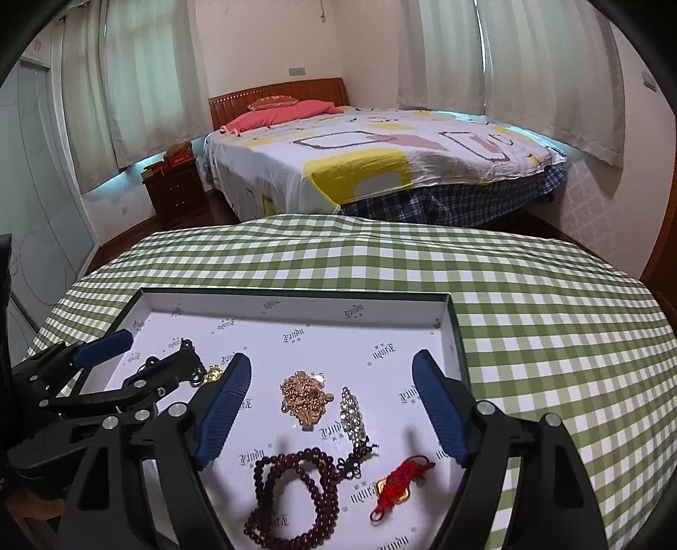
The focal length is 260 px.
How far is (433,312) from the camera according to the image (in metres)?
0.198

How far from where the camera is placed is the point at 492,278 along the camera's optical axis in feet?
0.785

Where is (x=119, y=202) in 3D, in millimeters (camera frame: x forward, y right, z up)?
(1675, -1905, 803)

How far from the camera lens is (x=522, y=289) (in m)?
0.224

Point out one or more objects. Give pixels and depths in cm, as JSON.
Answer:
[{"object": "wooden headboard", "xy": [279, 91], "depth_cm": 186.5}]

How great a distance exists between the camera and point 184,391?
183mm

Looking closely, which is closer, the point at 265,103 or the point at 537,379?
the point at 537,379

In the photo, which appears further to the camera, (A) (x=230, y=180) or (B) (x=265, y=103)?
(B) (x=265, y=103)

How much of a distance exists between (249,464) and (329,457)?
58mm

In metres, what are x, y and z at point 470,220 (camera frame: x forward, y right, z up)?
(0.659, 0.411, 0.204)

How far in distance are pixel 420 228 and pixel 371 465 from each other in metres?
0.332

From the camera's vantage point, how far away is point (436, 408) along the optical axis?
0.282ft

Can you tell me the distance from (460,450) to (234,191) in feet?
3.857

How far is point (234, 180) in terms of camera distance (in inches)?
36.30

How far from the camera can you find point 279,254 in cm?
31.1

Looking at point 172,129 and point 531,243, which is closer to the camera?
point 531,243

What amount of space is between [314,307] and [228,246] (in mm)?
203

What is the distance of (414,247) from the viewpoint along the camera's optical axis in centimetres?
28.4
